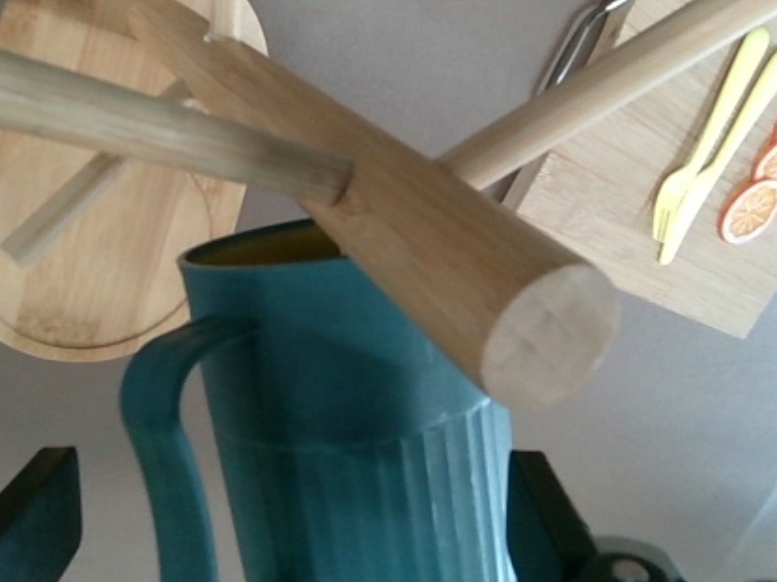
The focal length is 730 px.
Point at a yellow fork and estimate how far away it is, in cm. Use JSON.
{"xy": [740, 71], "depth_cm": 49.1}
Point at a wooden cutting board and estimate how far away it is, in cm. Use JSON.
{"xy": [587, 193], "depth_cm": 48.6}
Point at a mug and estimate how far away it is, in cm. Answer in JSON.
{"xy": [363, 452], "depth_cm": 15.2}
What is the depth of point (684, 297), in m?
0.58
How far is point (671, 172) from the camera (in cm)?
51.2
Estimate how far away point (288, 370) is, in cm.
15.1
